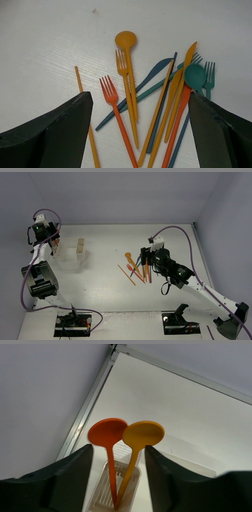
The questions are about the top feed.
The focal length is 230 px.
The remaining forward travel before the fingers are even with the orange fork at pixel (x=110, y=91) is 0.149 meters.
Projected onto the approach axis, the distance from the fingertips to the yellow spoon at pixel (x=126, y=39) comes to 0.244 meters.
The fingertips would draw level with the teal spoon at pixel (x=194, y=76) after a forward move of 0.171 meters.
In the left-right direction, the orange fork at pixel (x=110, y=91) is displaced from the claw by 0.052 meters left.
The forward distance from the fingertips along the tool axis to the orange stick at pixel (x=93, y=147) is 0.061 meters.
